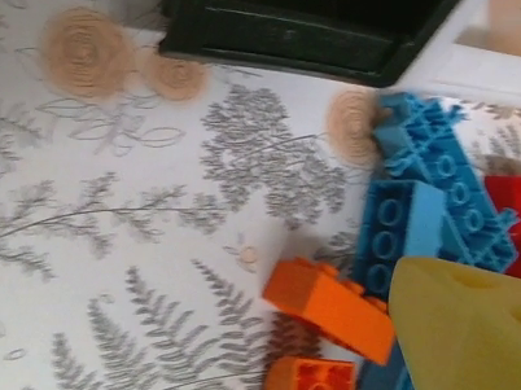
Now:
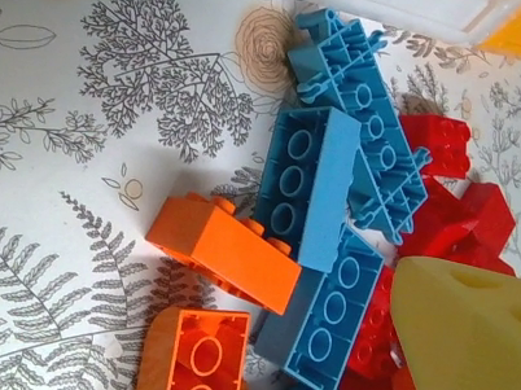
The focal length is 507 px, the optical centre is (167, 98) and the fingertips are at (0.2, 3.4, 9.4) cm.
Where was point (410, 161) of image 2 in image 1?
[496, 222]
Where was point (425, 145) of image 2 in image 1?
[512, 206]
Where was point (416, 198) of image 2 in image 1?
[505, 257]
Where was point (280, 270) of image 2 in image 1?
[379, 325]
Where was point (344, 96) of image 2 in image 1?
[428, 166]
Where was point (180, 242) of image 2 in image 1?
[291, 301]
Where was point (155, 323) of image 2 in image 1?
[272, 369]
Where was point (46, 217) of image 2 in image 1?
[182, 280]
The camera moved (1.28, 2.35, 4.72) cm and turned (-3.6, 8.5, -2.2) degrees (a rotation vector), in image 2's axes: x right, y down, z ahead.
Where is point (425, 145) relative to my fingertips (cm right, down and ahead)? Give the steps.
Same point in image 1: (512, 206)
Lens distortion: small
With the camera's turn undone = (512, 206) rotated by (3.6, -8.5, 2.2) degrees = (405, 176)
Parallax in y = 176 - 145 = 31 px
Pixels from centre = 176 - 98 = 78 px
Depth = (focal length · move down - pixels from centre · move ahead) / parallax = (507 · 2.35 - 78 · 4.72) / 31 = (1191.45 - 368.16) / 31 = 823.29 / 31 = 26.6 cm
Right of the camera = (x - centre x) · depth / focal length = (425 - 167) · 26.6 / 507 = 13.5 cm
Down from the camera = (y - centre y) · depth / focal length = (145 - 98) · 26.6 / 507 = 2.5 cm
Offset = (right, down, depth) - fingertips = (13.5, 2.5, 26.6) - (0.2, 3.4, 9.4) = (13.3, -0.9, 17.2) cm
Would closing now pinch that exact spot? no
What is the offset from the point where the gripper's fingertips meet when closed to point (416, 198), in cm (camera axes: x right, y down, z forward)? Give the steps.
Same point in image 1: (505, 257)
Lens distortion: small
With the camera's turn undone = (505, 257) rotated by (3.6, -8.5, 2.2) degrees = (396, 222)
Parallax in y = 222 - 198 = 24 px
Pixels from centre = 222 - 98 = 124 px
Depth = (focal length · move down - pixels from centre · move ahead) / parallax = (507 · 2.35 - 124 · 4.72) / 24 = (1191.45 - 585.28) / 24 = 606.17 / 24 = 25.3 cm
Right of the camera ≈ 12.5 cm
Down from the camera ≈ 5.1 cm
Offset = (right, down, depth) - fingertips = (12.5, 5.1, 25.3) - (0.2, 3.4, 9.4) = (12.3, 1.7, 15.9) cm
Would closing now pinch that exact spot? no
